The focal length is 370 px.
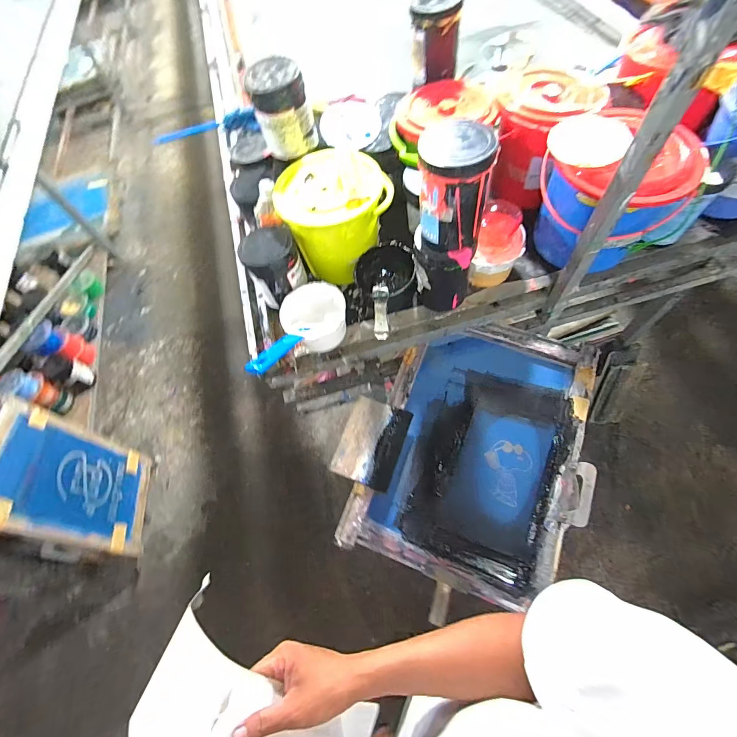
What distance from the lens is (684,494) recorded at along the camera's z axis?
1.367 meters

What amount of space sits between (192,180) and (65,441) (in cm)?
190.0

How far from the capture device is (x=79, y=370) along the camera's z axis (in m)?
1.577

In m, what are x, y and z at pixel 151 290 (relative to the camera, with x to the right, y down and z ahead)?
(-1.247, -0.451, 2.118)

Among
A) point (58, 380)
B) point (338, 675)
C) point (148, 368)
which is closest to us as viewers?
point (338, 675)

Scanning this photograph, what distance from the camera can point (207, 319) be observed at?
6.280 ft

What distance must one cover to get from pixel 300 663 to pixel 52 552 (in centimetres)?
119.5

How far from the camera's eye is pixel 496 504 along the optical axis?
29.43 inches

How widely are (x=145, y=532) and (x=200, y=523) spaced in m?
0.199

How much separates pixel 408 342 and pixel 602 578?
1171 millimetres

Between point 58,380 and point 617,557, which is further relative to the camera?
point 58,380

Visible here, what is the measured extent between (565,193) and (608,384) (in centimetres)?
94.1

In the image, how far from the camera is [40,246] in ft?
6.204

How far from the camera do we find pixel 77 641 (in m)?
1.347

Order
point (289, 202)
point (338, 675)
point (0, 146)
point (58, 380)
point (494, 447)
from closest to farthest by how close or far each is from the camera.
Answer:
point (338, 675) < point (289, 202) < point (494, 447) < point (0, 146) < point (58, 380)

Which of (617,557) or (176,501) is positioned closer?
(617,557)

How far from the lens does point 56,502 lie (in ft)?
3.792

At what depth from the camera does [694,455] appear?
139.9 cm

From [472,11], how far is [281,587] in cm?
247.0

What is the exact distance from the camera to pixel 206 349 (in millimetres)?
1842

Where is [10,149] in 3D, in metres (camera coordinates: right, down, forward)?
(-1.232, -0.752, 1.264)

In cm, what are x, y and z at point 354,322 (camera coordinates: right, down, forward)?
(-3.2, -10.1, 81.0)
